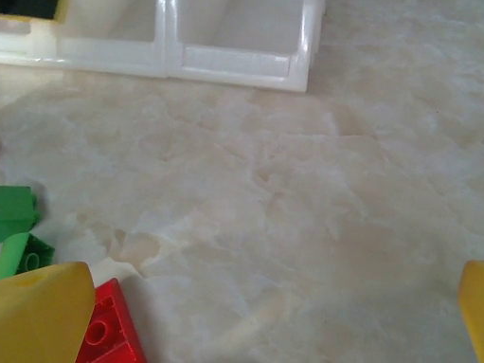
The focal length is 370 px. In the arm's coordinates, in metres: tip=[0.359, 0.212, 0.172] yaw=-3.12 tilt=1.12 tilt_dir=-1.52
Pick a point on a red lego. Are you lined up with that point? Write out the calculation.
Red lego: pixel (111, 341)
Going straight down, the gripper lands: below the picture
Error right in the picture ≈ -0.107 m
Error up in the picture ≈ 0.011 m
Picture right, in the arm's axes = (cos(yaw), sin(yaw)) = (cos(-3.12), sin(-3.12)) = (-1.000, -0.022)
Picture up, in the arm's axes = (-sin(yaw), cos(yaw)) = (0.022, -1.000)
Move = error right × picture right + error up × picture up = -0.107 × (-1.000, -0.022) + 0.011 × (0.022, -1.000) = (0.107, -0.009) m
New position = tip + move = (0.359, 0.212) + (0.107, -0.009) = (0.466, 0.203) m
Length of the move = √(0.107² + (-0.009)²) = 0.107 m
Lined up (within 0.02 m)? 0.107 ≥ 0.02, so no
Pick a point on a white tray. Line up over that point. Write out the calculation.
White tray: pixel (221, 3)
Going straight down, the gripper lands: below the picture
Error right in the picture ≈ -0.066 m
Error up in the picture ≈ 0.339 m
Picture right, in the arm's axes = (cos(yaw), sin(yaw)) = (cos(-3.12), sin(-3.12)) = (-1.000, -0.022)
Picture up, in the arm's axes = (-sin(yaw), cos(yaw)) = (0.022, -1.000)
Move = error right × picture right + error up × picture up = -0.066 × (-1.000, -0.022) + 0.339 × (0.022, -1.000) = (0.073, -0.338) m
New position = tip + move = (0.359, 0.212) + (0.073, -0.338) = (0.432, -0.126) m
Length of the move = √(0.073² + (-0.338)²) = 0.346 m
Lined up to begin with (within 0.02 m)? 0.346 ≥ 0.02, so no
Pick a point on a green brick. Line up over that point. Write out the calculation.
Green brick: pixel (6, 211)
Going straight down, the gripper lands: below the picture
Error right in the picture ≈ -0.204 m
Error up in the picture ≈ 0.095 m
Picture right, in the arm's axes = (cos(yaw), sin(yaw)) = (cos(-3.12), sin(-3.12)) = (-1.000, -0.022)
Picture up, in the arm's axes = (-sin(yaw), cos(yaw)) = (0.022, -1.000)
Move = error right × picture right + error up × picture up = -0.204 × (-1.000, -0.022) + 0.095 × (0.022, -1.000) = (0.206, -0.091) m
New position = tip + move = (0.359, 0.212) + (0.206, -0.091) = (0.565, 0.121) m
Length of the move = √(0.206² + (-0.091)²) = 0.225 m
Lined up to begin with (within 0.02 m)? 0.225 ≥ 0.02, so no
